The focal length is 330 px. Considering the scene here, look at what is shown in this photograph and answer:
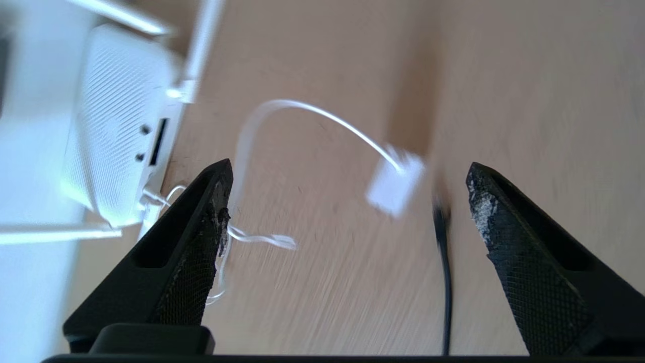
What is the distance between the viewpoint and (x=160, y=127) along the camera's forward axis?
35.8 cm

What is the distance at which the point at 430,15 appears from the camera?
279 mm

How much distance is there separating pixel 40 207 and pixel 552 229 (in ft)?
1.618

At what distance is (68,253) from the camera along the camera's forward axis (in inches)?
17.11

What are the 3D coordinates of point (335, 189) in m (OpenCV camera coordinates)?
(0.013, 0.003, 0.315)

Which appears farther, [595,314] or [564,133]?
[564,133]

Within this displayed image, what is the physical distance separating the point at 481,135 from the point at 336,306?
0.204 metres

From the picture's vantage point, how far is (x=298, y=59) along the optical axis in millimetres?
325

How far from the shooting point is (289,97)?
330 mm

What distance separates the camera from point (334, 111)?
31.3cm

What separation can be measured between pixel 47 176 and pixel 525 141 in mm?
495

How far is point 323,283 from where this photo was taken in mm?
323

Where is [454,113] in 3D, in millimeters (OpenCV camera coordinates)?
(111, -62, 274)

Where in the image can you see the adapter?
(395, 185)

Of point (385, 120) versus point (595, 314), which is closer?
point (595, 314)

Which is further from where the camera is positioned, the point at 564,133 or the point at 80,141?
the point at 80,141

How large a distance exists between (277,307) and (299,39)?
274mm

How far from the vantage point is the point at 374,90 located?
298mm

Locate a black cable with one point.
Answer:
(447, 282)
